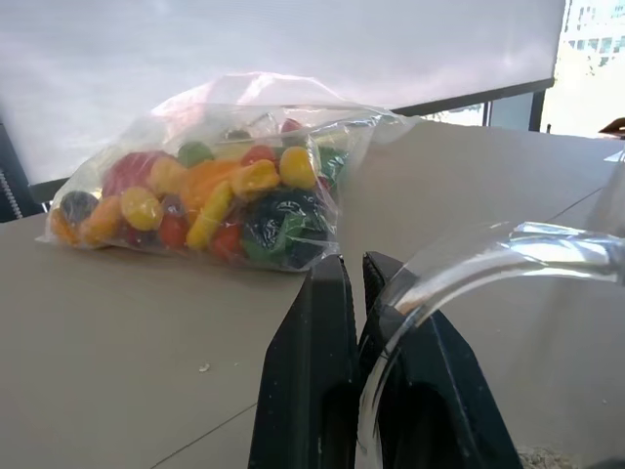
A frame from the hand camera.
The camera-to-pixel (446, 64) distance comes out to 87cm.
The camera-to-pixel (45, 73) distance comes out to 52cm.
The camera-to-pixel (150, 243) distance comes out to 28cm.
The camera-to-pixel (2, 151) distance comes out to 52cm.
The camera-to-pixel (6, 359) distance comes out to 20cm.
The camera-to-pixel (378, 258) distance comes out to 9cm.
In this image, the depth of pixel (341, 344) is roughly 6cm.
